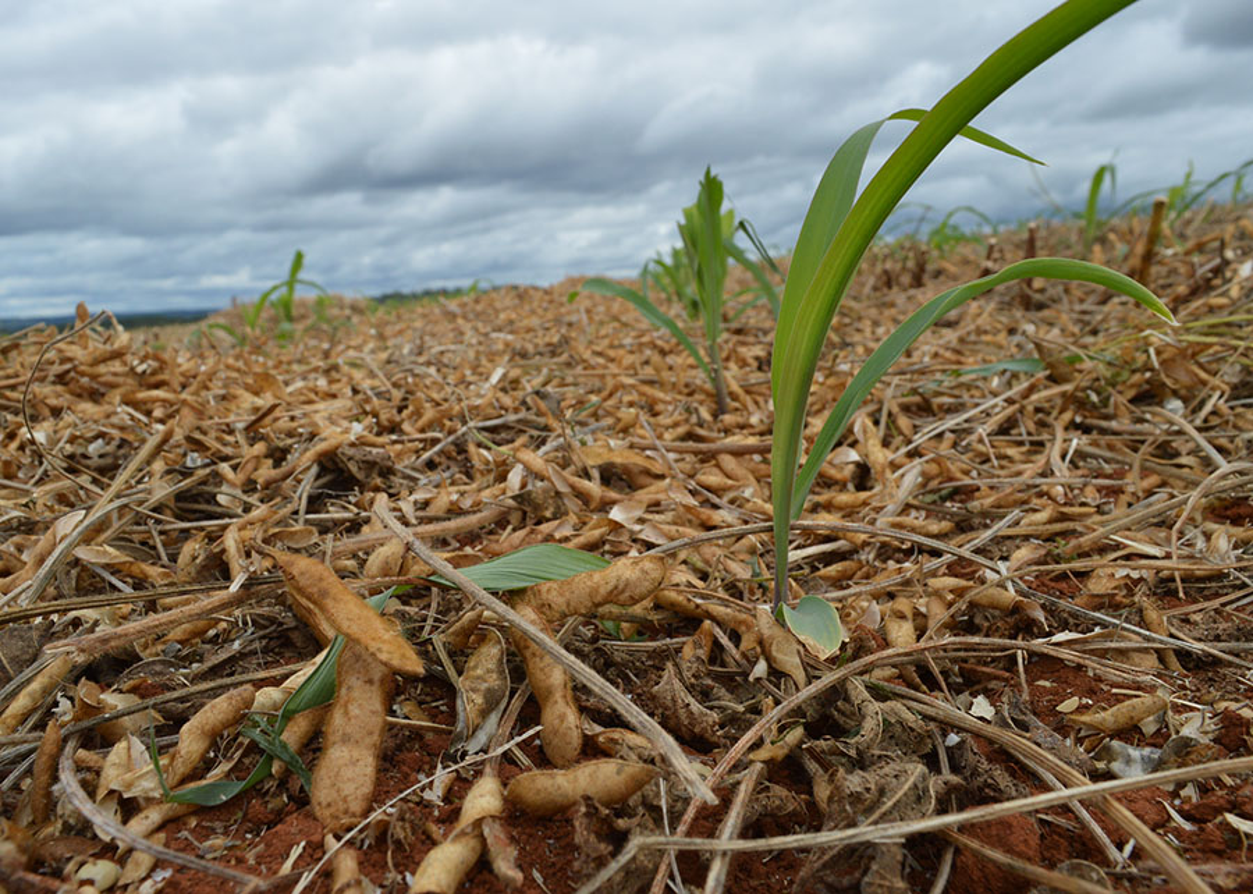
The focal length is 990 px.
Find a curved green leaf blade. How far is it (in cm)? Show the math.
Location: (929, 319)
Endpoints: (792, 492), (1093, 263)
Apparent span = sqrt((1093 - 792)^2 + (492 - 263)^2) = 378 px
True span: about 10.1 cm
Distance from the camera = focal length * true span / apparent span = 990 * 10.1 / 378 = 26.5 cm
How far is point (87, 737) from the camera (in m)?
0.249
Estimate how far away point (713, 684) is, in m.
0.265
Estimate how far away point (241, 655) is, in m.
0.284
